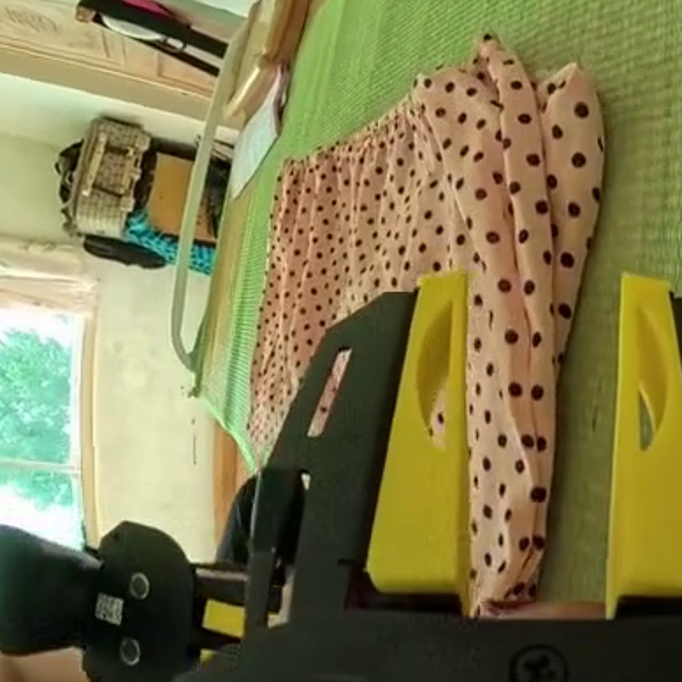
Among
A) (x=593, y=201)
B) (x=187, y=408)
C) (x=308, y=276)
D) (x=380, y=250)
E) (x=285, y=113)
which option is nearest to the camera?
(x=593, y=201)

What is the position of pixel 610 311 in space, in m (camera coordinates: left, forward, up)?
(-0.124, 0.205, 0.012)

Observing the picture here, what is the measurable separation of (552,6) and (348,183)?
291 mm

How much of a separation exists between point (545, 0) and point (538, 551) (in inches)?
13.52

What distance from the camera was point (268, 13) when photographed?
0.962 meters

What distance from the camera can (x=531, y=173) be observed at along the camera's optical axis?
0.215 m

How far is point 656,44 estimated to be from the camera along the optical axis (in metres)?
0.181

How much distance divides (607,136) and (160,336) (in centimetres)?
345.4

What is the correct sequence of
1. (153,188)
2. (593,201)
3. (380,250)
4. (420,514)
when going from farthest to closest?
(153,188)
(380,250)
(593,201)
(420,514)

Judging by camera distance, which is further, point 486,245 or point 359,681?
point 486,245

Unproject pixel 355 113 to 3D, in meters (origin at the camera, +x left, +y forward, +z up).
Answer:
(-0.004, 0.546, 0.260)

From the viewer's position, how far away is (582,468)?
21.3cm

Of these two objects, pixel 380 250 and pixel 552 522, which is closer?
pixel 552 522

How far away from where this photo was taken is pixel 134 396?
339.3cm

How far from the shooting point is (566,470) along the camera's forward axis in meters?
0.223

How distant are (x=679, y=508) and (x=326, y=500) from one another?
5.4 cm

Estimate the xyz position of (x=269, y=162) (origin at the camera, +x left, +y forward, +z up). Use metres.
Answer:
(0.148, 0.920, 0.325)

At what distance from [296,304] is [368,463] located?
0.504 meters

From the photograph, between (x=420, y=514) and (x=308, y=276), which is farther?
(x=308, y=276)

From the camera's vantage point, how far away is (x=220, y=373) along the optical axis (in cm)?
106.1

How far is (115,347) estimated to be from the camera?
328.7 cm

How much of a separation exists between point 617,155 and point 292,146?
65.7cm

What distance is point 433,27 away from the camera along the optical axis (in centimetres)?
40.4
